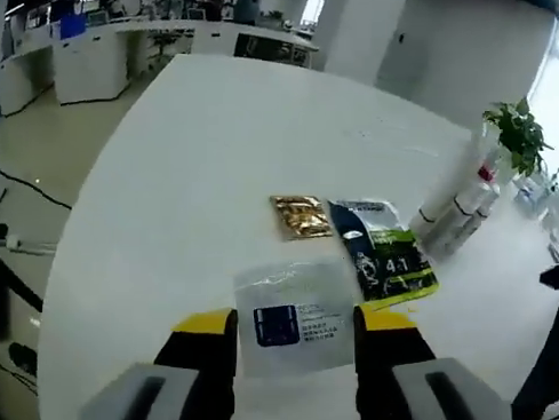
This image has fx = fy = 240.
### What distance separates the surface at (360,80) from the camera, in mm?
2489 mm

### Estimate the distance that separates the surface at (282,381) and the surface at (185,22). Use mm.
3002 mm

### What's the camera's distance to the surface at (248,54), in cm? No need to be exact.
275 cm

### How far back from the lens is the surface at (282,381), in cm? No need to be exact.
15 cm

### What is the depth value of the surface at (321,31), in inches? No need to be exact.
88 in

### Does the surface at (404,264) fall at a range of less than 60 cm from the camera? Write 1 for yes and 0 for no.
1

